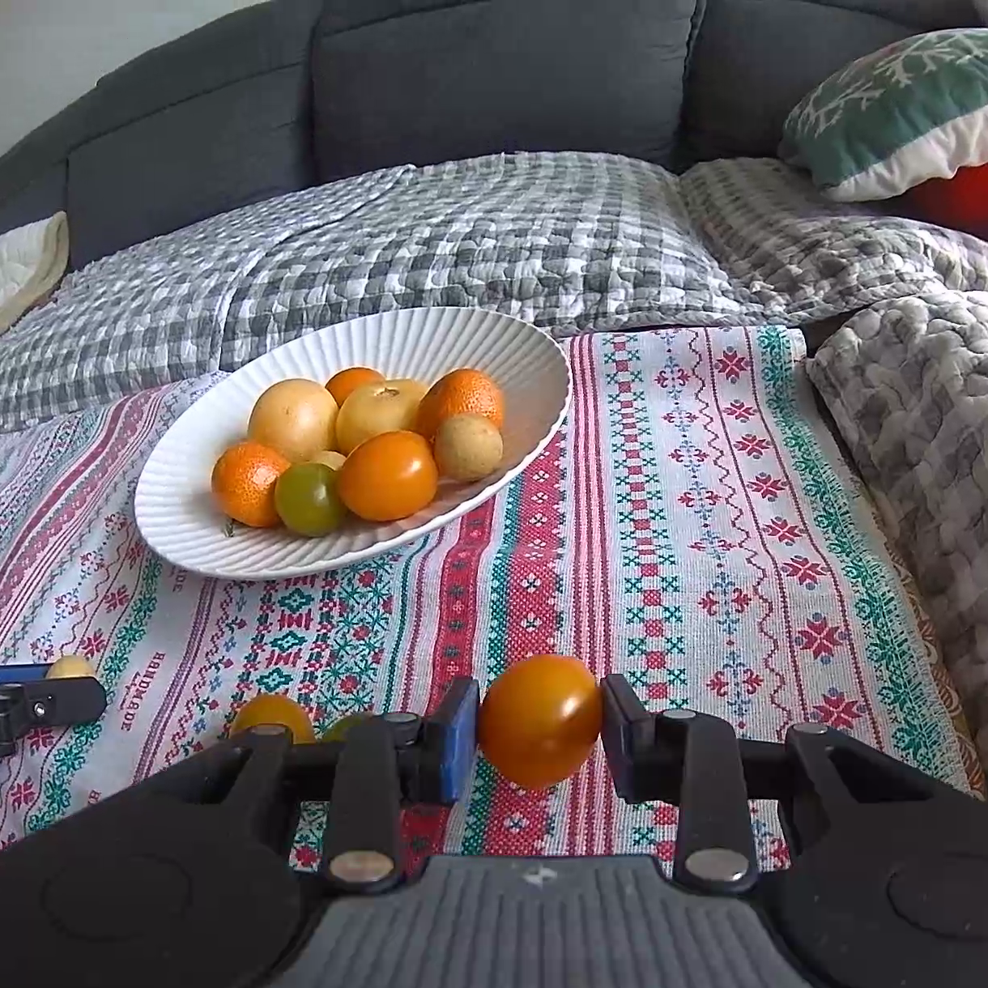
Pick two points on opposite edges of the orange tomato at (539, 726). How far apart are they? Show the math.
Real size ≈ 3.2 cm
Edges: (532, 789), (548, 654)
Size in pixels = √((548 − 532)² + (789 − 654)²) = 136 px
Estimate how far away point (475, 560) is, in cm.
22.2
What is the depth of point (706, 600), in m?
0.201
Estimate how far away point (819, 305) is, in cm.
29.0
